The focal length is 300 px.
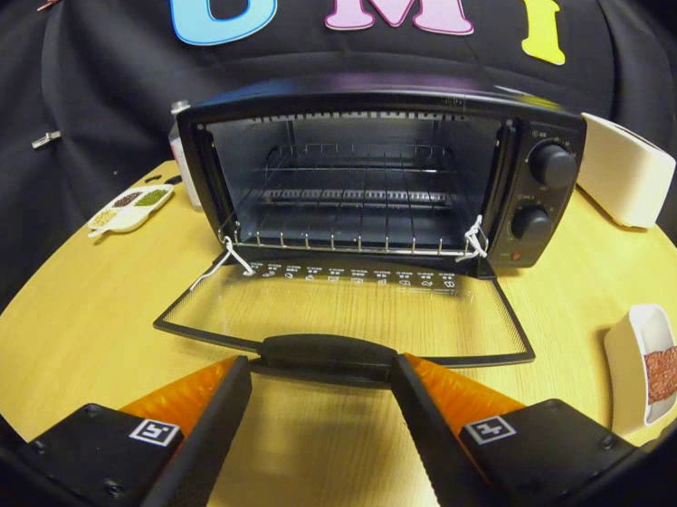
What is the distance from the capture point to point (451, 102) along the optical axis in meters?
0.160

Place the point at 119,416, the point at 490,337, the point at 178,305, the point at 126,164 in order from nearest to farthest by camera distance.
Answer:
the point at 119,416, the point at 490,337, the point at 178,305, the point at 126,164

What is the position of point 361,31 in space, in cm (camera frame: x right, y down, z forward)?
(6.4, -57.3, 48.3)

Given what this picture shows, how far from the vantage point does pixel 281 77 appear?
562 mm

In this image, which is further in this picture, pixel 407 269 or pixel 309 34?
pixel 309 34

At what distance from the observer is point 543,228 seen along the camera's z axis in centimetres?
20.7

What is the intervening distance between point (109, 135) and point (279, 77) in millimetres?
512

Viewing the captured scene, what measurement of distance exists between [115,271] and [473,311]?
0.428m

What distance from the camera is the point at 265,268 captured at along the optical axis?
300 mm

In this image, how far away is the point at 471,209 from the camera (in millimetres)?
256

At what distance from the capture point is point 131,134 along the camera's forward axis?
59.9 cm

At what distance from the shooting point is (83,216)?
64.9 cm

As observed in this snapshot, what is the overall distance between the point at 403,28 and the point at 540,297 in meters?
0.677

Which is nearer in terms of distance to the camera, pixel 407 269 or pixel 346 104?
pixel 346 104

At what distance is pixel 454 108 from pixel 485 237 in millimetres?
132

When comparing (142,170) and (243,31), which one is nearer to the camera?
(243,31)

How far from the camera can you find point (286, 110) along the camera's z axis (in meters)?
0.178

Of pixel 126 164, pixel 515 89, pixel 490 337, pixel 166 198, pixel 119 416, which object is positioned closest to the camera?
pixel 119 416

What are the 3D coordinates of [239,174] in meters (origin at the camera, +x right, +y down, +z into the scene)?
(-0.099, -0.091, 0.277)

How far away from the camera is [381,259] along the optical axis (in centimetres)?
27.6

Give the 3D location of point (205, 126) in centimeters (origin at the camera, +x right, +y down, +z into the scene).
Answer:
(-10.4, -11.5, 19.8)

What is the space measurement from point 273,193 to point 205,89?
0.495 meters

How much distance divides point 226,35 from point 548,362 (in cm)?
86.5
